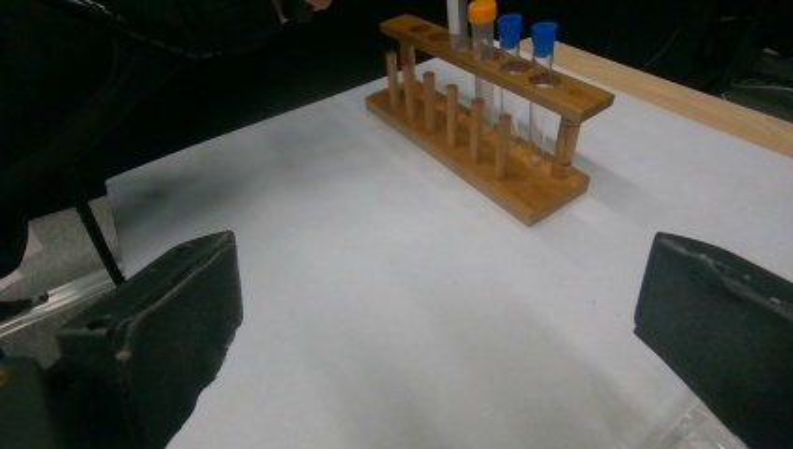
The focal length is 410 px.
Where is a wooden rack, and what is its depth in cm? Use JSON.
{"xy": [530, 180], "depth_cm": 32.4}
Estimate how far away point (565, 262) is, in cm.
28.3
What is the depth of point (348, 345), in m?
0.25
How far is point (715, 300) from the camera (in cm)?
6.9
